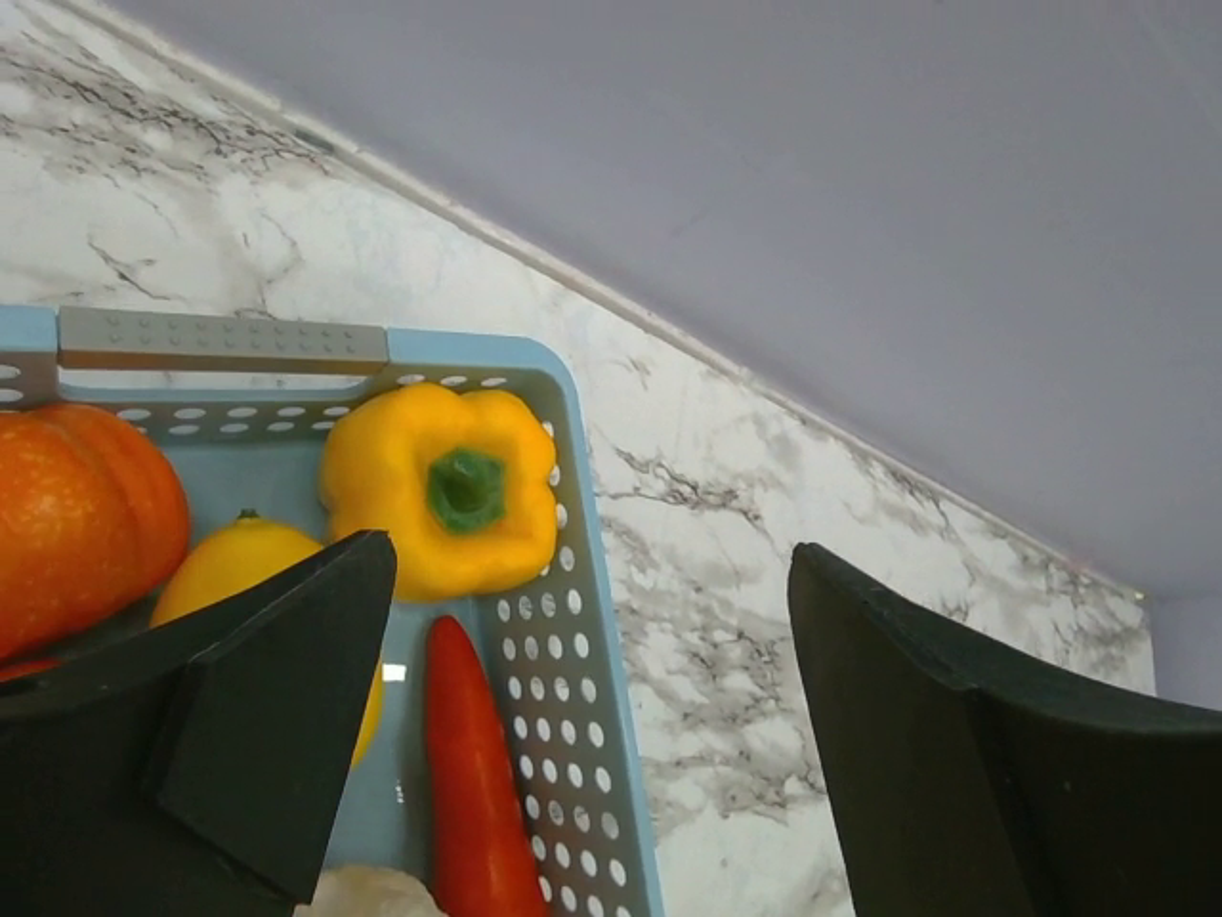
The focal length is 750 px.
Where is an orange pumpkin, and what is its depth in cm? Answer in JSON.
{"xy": [96, 520], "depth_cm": 17.5}
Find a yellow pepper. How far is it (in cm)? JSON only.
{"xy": [434, 467], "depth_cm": 22.7}
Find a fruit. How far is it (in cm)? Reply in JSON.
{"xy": [252, 549], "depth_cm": 21.1}
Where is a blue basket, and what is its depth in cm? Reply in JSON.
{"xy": [243, 444], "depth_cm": 26.4}
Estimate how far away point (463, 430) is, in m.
0.231
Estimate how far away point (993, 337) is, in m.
0.380
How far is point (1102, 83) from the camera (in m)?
0.244
